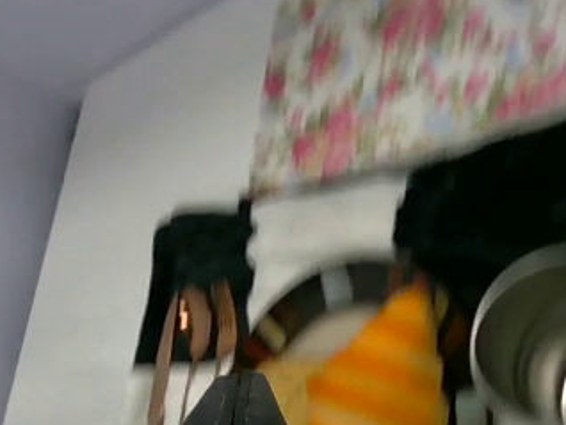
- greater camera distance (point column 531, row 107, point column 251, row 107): Point column 251, row 107
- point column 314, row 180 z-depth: 57.5 centimeters
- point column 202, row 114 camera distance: 74.8 centimeters
